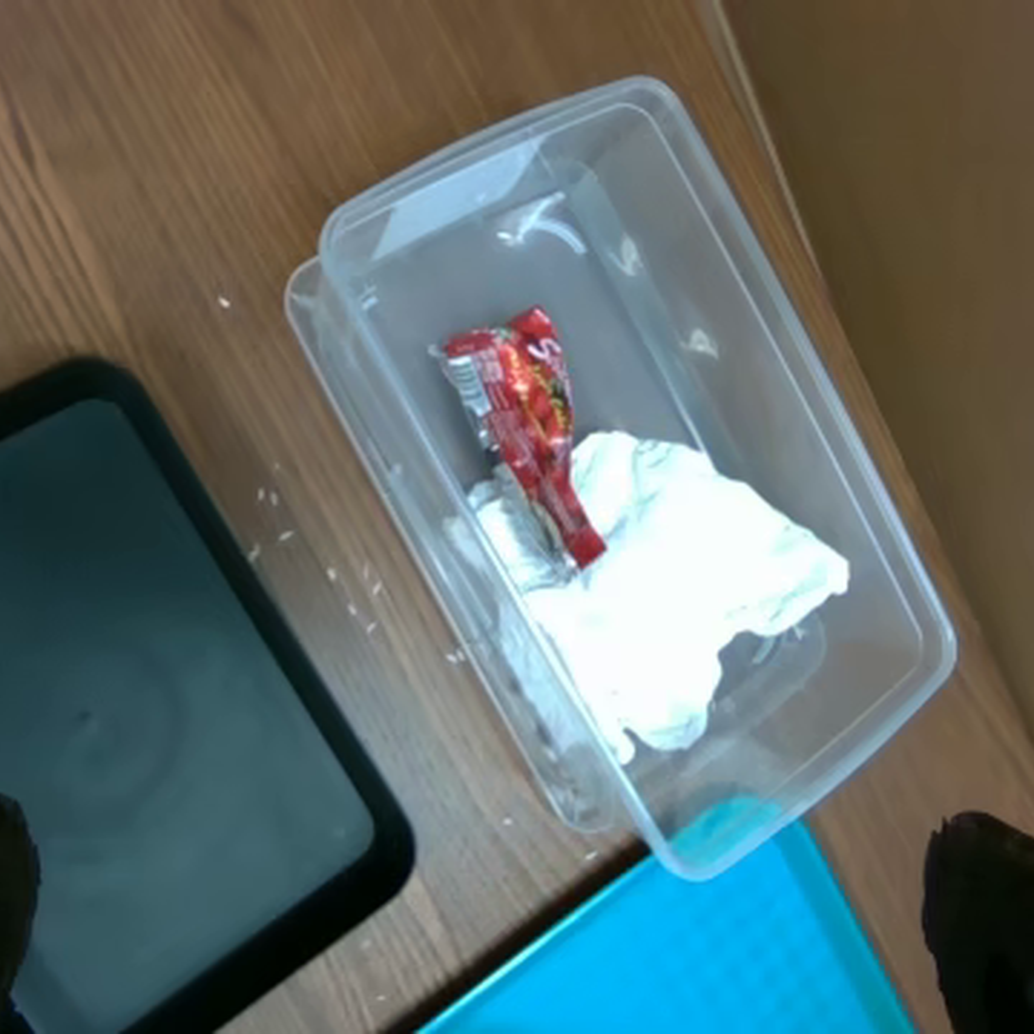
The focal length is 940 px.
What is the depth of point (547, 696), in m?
0.469
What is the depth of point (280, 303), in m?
0.457
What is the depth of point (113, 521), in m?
0.420
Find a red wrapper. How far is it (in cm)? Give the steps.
Position in the image: (504, 360)
Endpoints: (492, 328), (572, 559)
Size in pixels = √((572 − 492)² + (559 − 328)²) = 244 px
Real size ≈ 12.3 cm
Depth = focal length × real size ÷ size in pixels = 940 × 12.3 ÷ 244 = 47.4 cm
